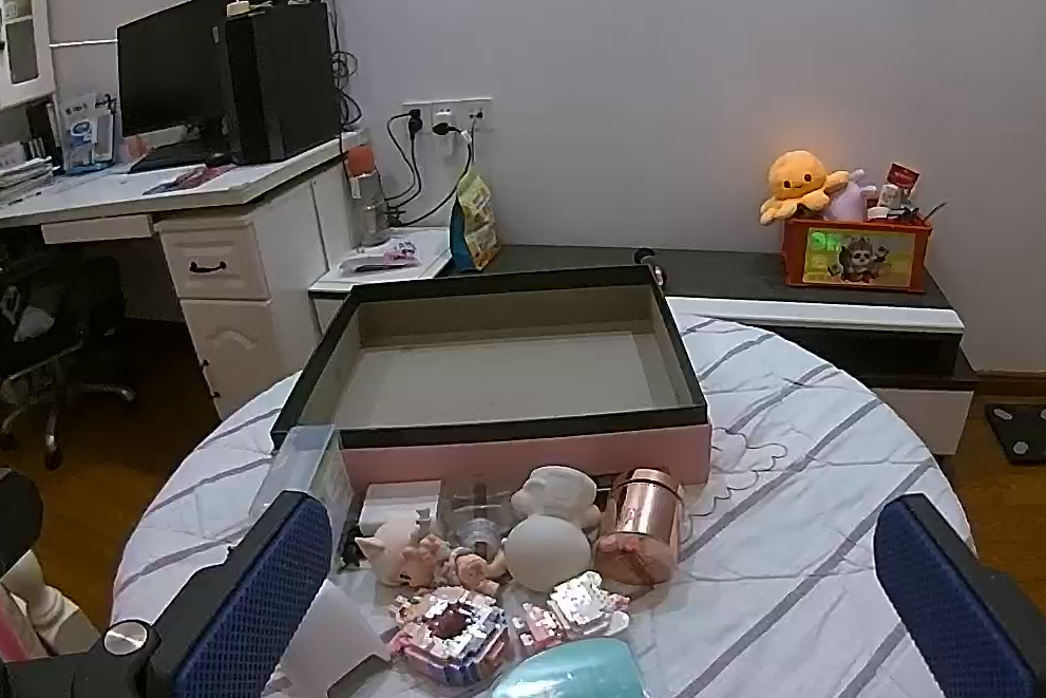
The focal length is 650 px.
- Starting from the middle of the photo, should the arm slide right or left to avoid the box at [872, 256]?
- Left.
- Standing equally far from each, which of the box at [872, 256] or the copper jar would call for the longer focal length to fill the shot?
- The copper jar.
- If a sorter got both items wrong, which would it have put in the 'large' bin: the box at [872, 256] or the copper jar?
- The copper jar.
